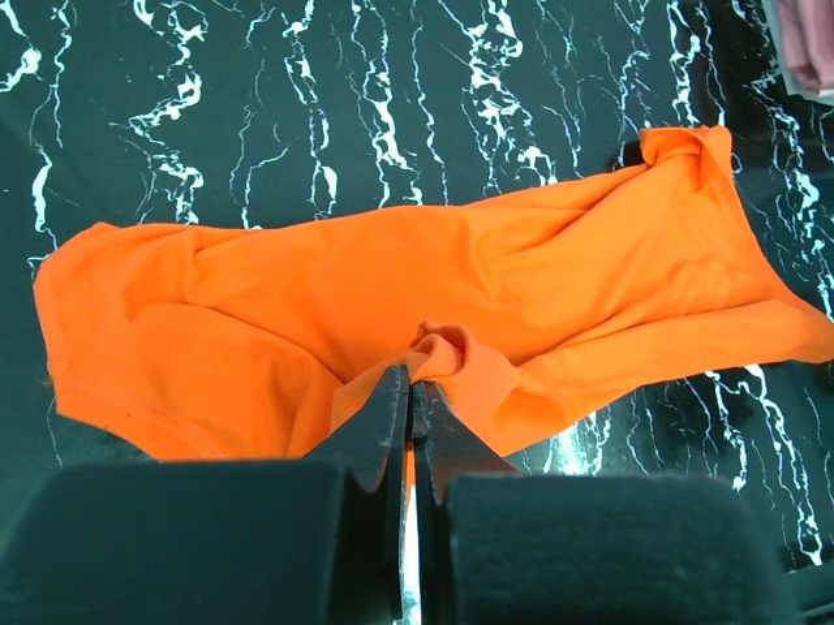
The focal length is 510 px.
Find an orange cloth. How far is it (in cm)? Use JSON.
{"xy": [201, 341], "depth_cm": 33.1}
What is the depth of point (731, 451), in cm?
43.6
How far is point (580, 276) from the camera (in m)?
0.421
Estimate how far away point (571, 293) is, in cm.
41.6
